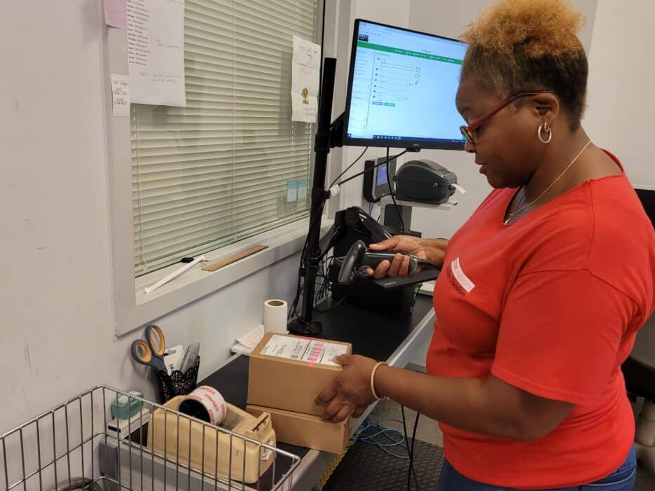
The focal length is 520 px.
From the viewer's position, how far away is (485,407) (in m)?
0.79

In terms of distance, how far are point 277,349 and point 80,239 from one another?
0.46 metres

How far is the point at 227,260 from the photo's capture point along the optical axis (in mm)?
1468

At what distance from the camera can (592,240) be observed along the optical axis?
0.70 m

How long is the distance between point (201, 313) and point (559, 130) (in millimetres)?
965

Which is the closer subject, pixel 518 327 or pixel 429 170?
pixel 518 327

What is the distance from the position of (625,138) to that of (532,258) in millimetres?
2293

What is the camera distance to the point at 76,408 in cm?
104

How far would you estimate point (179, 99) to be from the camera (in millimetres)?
1284

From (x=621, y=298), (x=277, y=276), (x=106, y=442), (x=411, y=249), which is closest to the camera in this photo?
(x=621, y=298)

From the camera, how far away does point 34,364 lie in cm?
94

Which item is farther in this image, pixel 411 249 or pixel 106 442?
pixel 411 249

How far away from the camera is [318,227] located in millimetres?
1556

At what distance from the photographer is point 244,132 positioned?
5.38 feet

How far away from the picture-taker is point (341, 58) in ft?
6.56

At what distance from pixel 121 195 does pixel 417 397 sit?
2.30 feet

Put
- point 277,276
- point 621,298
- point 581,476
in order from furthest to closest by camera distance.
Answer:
1. point 277,276
2. point 581,476
3. point 621,298

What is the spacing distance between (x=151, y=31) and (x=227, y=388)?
86cm

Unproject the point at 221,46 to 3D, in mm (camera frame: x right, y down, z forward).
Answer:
(-305, -574, 1480)

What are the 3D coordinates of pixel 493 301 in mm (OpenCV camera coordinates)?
(266, 90, 828)

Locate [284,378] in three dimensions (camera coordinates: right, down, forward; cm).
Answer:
(-9, 28, 108)

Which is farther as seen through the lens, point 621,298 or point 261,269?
point 261,269

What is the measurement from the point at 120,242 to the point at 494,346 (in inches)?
29.9
